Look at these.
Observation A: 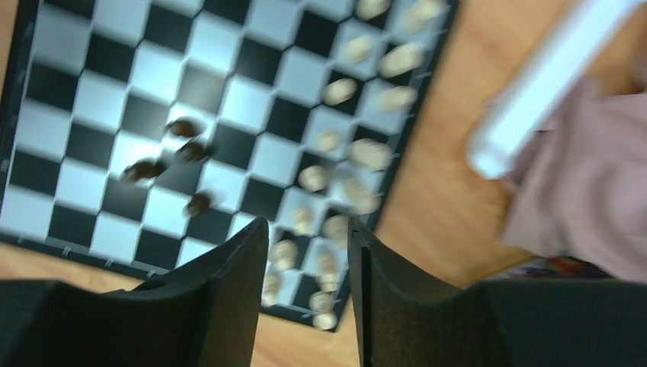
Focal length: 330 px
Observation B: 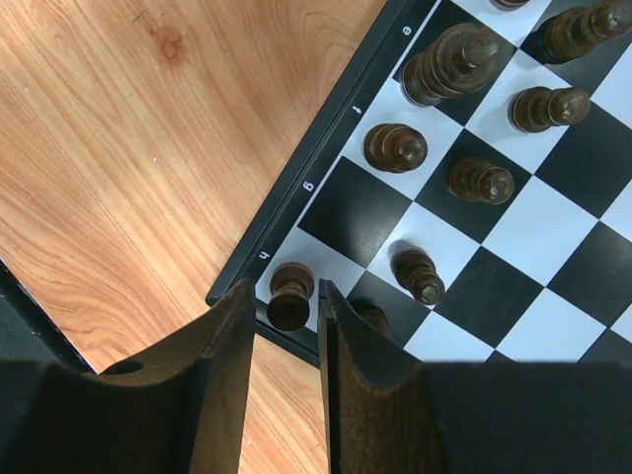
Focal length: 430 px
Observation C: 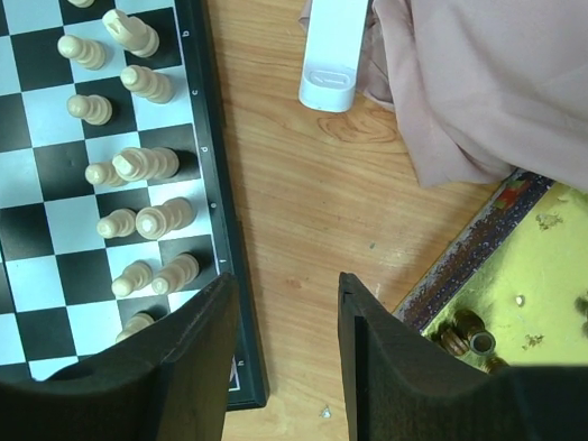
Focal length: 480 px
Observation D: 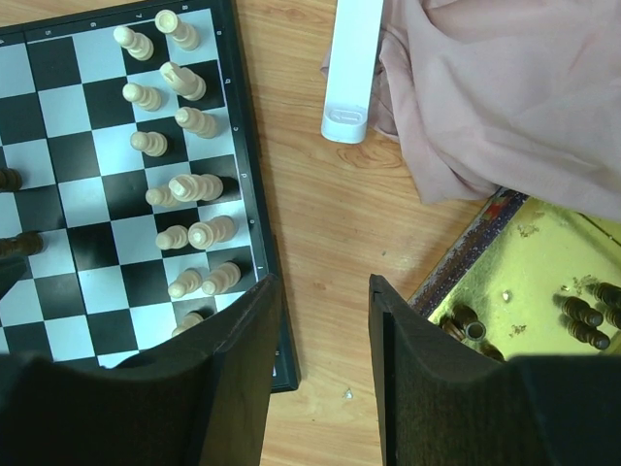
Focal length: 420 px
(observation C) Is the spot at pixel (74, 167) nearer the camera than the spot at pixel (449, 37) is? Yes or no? No
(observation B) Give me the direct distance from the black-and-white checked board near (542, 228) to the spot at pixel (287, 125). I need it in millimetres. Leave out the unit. 105
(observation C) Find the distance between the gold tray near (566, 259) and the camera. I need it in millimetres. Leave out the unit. 279
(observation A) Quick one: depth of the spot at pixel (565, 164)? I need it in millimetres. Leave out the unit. 250
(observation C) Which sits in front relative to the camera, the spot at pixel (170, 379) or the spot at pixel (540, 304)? spot at pixel (170, 379)
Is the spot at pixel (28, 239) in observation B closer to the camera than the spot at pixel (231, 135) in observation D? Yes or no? Yes
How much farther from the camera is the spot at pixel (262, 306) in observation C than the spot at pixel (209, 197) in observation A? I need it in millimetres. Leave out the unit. 49
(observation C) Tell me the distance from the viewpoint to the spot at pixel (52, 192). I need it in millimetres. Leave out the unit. 281
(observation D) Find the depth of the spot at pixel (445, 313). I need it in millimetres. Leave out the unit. 298
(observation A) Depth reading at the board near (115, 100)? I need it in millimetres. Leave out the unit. 231
